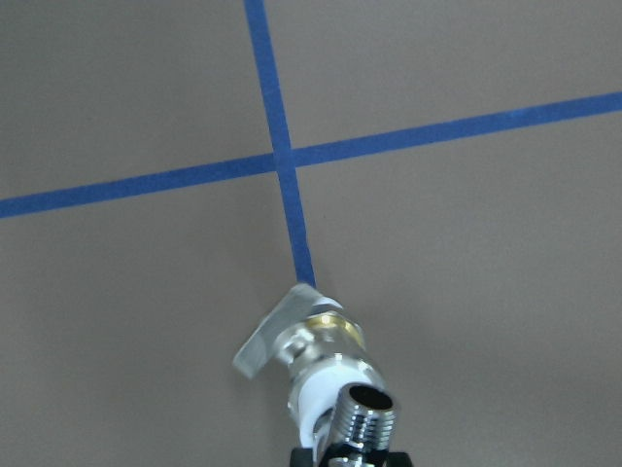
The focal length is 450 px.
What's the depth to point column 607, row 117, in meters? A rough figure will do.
~0.24 m
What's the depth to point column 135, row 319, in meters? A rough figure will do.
~0.26 m
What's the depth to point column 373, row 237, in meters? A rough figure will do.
~0.25 m
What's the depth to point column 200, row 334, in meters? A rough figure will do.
~0.26 m
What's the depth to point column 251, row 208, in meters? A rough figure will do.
~0.25 m
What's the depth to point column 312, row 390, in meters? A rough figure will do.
~0.18 m
